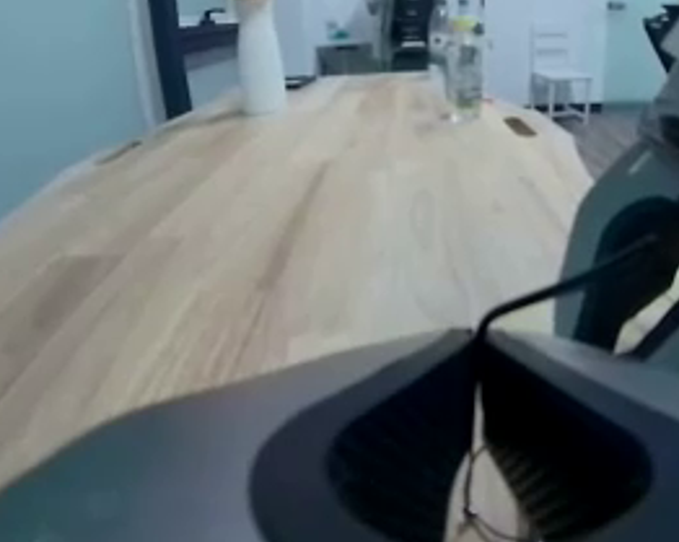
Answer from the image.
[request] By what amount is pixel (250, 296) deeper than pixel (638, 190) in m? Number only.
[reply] 0.168
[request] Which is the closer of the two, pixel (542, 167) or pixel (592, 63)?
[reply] pixel (542, 167)
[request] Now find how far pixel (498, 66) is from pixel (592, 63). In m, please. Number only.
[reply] 0.937
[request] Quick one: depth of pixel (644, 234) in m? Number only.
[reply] 0.142
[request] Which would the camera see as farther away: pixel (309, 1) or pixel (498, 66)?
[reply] pixel (498, 66)
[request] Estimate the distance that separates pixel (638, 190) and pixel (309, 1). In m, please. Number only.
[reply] 2.577
